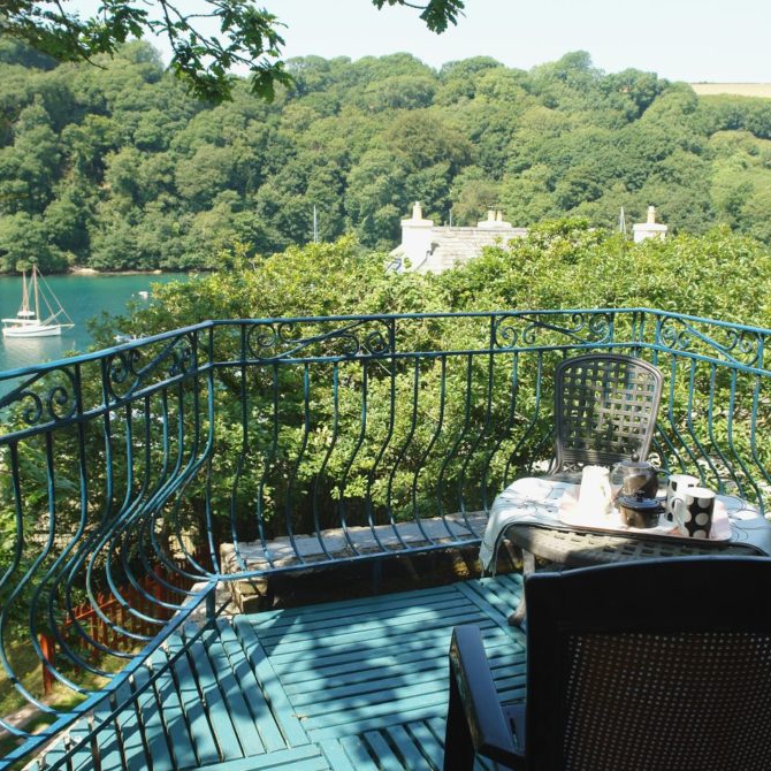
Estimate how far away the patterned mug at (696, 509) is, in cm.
236.7
